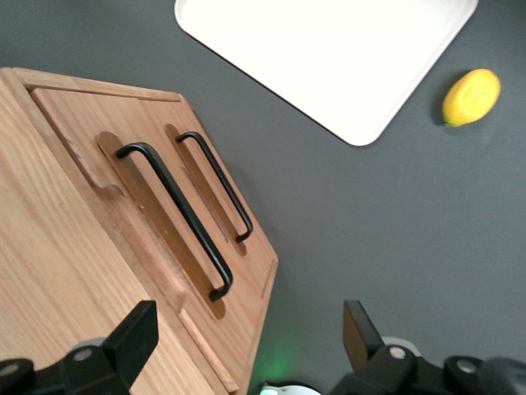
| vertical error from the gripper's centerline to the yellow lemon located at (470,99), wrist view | 15.3 cm up |
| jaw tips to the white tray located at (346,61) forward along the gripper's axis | 35.8 cm |
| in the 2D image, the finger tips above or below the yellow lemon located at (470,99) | Below |
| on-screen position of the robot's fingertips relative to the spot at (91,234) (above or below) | Below |
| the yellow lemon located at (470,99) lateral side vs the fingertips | Right |
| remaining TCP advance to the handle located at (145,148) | 13.2 cm |
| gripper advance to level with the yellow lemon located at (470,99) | 30.4 cm |
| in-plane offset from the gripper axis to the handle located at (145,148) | 9.7 cm to the left and 8.0 cm up |
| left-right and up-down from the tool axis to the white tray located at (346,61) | 12.9 cm to the right and 21.8 cm up |
